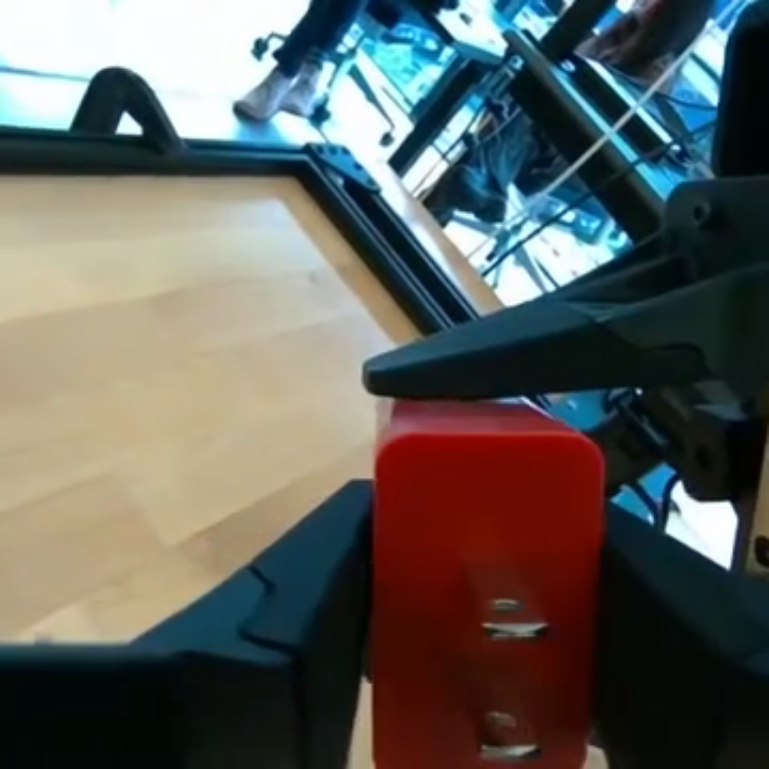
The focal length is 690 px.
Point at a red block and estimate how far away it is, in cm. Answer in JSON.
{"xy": [490, 500], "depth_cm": 8.4}
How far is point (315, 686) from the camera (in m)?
0.066
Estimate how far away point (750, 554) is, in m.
0.141
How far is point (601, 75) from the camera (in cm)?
100.7
